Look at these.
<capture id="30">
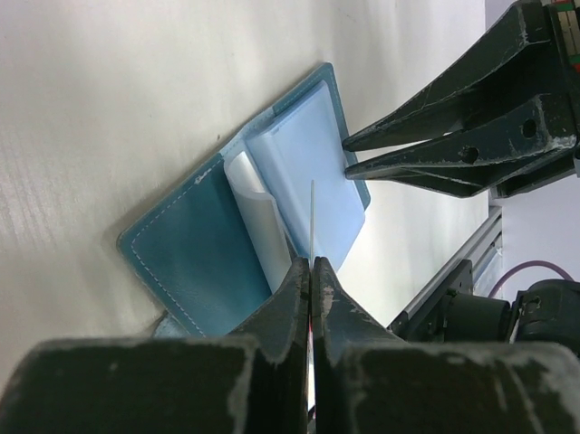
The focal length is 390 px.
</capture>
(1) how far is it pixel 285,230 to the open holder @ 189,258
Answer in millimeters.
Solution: Roughly 53 mm.
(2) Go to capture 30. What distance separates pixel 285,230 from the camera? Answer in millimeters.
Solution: 201 mm or so.
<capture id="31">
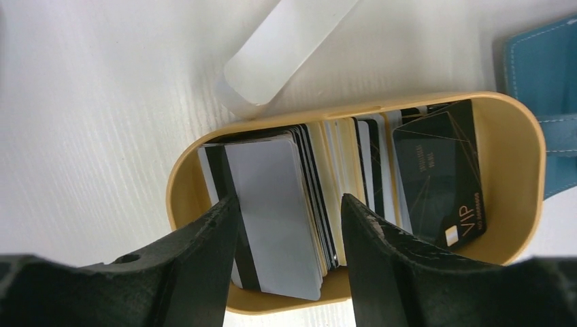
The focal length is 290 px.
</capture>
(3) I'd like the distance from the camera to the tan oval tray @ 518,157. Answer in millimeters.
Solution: I'd estimate 158 mm.
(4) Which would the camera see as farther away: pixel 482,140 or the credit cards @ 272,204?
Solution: Farther: pixel 482,140
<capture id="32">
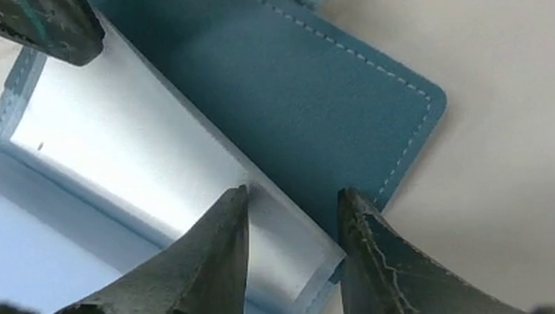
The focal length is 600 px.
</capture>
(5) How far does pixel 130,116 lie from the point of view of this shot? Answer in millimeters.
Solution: Somewhere near 161 mm.
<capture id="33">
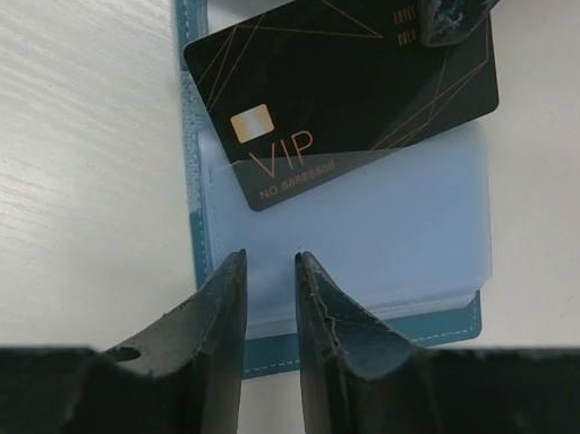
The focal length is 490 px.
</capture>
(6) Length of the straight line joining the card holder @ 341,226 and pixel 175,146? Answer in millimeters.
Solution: Roughly 59 mm.
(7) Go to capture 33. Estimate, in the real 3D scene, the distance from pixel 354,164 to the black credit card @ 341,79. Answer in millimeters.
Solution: Close to 29 mm.
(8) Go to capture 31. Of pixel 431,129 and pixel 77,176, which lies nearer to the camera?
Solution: Pixel 431,129 is closest.
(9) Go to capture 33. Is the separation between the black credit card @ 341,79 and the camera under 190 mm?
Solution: Yes
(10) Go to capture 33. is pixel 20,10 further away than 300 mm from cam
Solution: No
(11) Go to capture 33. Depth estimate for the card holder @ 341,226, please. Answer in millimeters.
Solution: About 162 mm.
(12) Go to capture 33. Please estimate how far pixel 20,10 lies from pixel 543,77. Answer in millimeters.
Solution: Close to 183 mm.
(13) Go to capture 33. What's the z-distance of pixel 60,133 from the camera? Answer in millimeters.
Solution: Depth: 137 mm.
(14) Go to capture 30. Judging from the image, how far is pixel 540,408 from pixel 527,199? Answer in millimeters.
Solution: The distance is about 675 mm.
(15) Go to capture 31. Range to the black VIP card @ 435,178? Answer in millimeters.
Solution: Close to 159 mm.
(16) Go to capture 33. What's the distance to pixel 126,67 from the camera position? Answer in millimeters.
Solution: 140 mm, roughly.
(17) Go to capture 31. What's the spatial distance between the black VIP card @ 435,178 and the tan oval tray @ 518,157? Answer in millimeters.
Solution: Estimated: 46 mm.
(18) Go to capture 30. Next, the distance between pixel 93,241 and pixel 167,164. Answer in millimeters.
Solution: That's roughly 40 mm.
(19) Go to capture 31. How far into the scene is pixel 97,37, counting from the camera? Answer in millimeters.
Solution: Approximately 159 mm.
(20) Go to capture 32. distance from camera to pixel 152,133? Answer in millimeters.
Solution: That's 162 mm.
